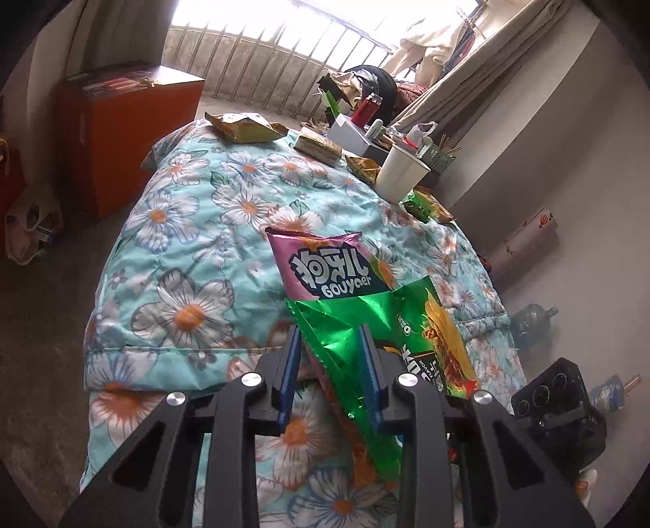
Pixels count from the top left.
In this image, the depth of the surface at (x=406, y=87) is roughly 1.3 meters.
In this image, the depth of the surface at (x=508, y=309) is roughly 1.4 meters.
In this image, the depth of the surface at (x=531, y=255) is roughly 1.3 meters.
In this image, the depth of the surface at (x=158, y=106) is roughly 0.5 meters.
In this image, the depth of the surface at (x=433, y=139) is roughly 1.2 meters.
